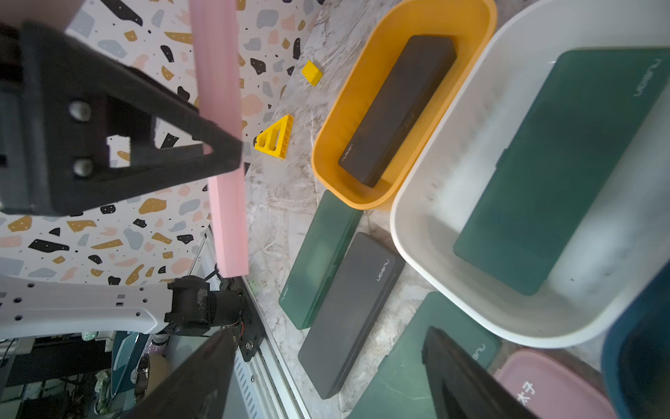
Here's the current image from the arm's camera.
How far do I shift left or right to line up with the white bin located at (596, 272)? [mm] Use signs: + is right.
Answer: 208
How far do I shift left or right to line up with the pink case located at (555, 393)? [mm] Count right as positive.
Answer: 167
How far do I shift left or right to line up with the yellow bin located at (459, 19)? [mm] Positive means right.
Answer: 151
How far is the pink case located at (555, 393) in front of your fingers, counting only the direction they point? [mm]
Answer: 38
Need depth of the white bin located at (596, 272) from the camera. [mm]
Answer: 184
